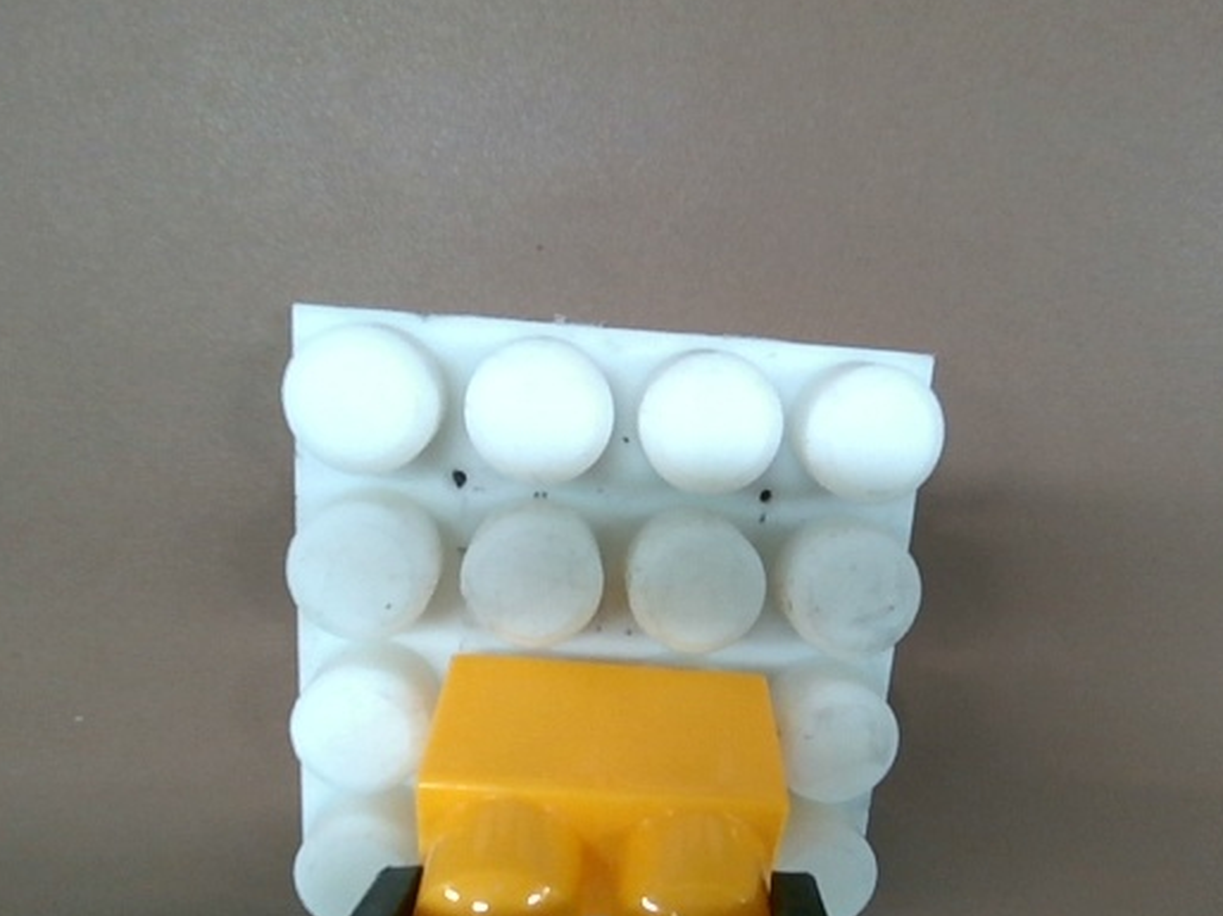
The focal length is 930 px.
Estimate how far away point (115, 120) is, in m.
0.169
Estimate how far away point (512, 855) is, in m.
0.139
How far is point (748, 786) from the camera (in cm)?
15.8
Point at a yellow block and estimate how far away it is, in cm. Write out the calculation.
Position in the image: (612, 793)
Edges: (418, 820), (780, 837)
Apparent span = √((780 - 418)² + (837 - 820)²) = 362 px
Real span ≈ 6.0 cm
Depth = focal length · real span / apparent span = 930 · 6.0 / 362 = 15.4 cm
